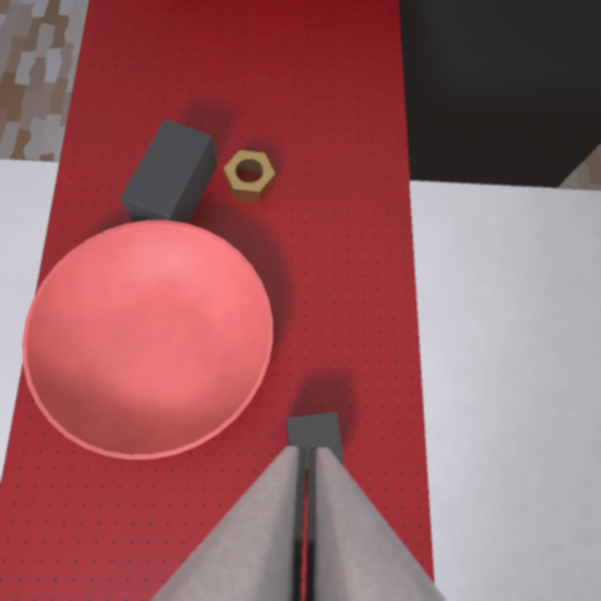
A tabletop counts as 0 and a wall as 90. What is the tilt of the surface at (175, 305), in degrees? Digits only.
0
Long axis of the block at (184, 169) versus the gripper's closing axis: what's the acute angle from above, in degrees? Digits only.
71
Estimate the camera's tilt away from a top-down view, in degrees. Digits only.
19
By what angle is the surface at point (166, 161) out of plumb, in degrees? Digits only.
90
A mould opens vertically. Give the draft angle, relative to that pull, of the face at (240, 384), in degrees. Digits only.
44
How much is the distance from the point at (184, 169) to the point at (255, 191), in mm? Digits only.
63
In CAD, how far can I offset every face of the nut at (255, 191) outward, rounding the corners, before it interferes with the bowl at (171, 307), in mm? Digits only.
54
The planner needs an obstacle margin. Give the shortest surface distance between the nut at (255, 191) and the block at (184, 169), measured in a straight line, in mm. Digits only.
13
